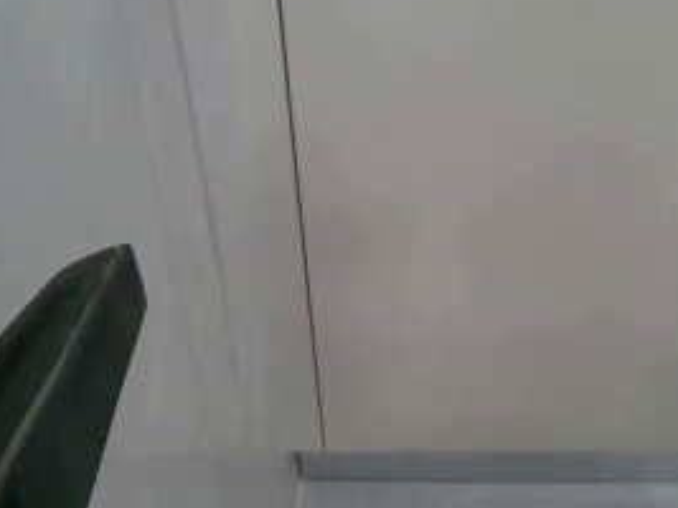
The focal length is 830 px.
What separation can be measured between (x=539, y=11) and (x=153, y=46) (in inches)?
10.53

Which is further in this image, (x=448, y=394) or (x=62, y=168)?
(x=448, y=394)

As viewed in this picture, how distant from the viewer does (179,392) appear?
0.421m

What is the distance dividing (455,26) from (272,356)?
0.295 m

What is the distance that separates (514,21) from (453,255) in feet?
0.605

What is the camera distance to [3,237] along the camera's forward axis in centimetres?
24.8

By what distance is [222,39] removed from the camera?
0.506 metres

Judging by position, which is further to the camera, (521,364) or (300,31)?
(521,364)

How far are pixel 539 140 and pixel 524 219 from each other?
0.065m

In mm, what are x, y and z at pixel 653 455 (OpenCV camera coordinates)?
(324, 206, 818)

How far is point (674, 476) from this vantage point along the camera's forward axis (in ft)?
2.758

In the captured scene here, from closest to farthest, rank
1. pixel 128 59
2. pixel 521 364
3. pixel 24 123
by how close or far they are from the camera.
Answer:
pixel 24 123
pixel 128 59
pixel 521 364

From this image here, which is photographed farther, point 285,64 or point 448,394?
point 448,394

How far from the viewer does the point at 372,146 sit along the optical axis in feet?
1.929

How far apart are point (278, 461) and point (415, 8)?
0.397 metres

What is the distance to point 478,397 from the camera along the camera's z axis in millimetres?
726

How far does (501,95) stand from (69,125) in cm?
34.6

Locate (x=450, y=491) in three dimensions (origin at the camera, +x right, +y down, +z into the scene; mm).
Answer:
(119, 250, 855)

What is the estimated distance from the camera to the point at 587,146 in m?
0.583

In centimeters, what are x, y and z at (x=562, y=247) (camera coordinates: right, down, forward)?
(17.4, -0.5, 63.2)

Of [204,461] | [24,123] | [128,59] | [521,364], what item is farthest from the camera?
[521,364]

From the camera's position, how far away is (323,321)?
0.679 metres

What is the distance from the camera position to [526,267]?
644 millimetres
